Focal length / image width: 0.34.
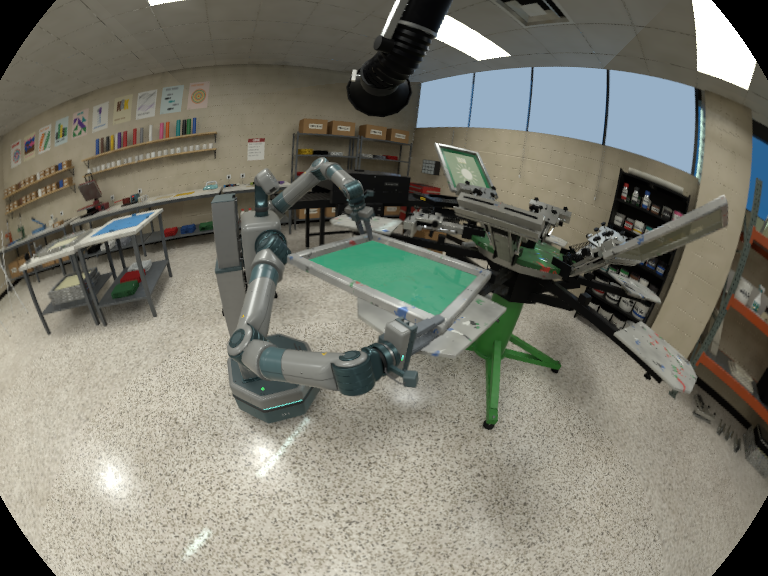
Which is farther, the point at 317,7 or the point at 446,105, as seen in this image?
the point at 446,105

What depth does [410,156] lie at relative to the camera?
517.3 centimetres

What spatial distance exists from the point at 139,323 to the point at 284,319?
5.203 ft

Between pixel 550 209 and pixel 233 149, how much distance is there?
16.132 feet

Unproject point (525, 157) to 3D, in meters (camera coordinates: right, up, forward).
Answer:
(2.165, 1.997, 3.280)

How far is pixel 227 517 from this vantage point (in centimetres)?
74.5

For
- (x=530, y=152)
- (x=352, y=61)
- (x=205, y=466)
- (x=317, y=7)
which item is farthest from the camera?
(x=352, y=61)

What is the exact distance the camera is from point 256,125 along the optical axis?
12.343 ft

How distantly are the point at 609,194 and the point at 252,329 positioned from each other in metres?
3.838

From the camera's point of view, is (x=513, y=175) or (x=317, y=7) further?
(x=513, y=175)

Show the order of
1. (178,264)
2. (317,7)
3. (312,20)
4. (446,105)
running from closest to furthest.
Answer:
(317,7) < (312,20) < (178,264) < (446,105)

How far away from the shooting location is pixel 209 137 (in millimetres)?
3412

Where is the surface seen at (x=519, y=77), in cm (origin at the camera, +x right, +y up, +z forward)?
(218.6, 339.6, 287.9)

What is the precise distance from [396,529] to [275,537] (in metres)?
0.561

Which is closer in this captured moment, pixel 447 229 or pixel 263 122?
pixel 447 229

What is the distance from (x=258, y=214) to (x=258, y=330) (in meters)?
0.602

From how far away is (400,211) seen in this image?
18.325ft

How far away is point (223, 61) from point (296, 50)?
135.4 centimetres

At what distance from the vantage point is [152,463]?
82.0 cm

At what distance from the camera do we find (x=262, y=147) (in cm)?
402.6

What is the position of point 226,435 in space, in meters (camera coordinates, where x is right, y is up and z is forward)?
(-0.908, -0.850, 1.160)

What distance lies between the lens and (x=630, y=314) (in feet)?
6.941

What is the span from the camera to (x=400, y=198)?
318.9 centimetres
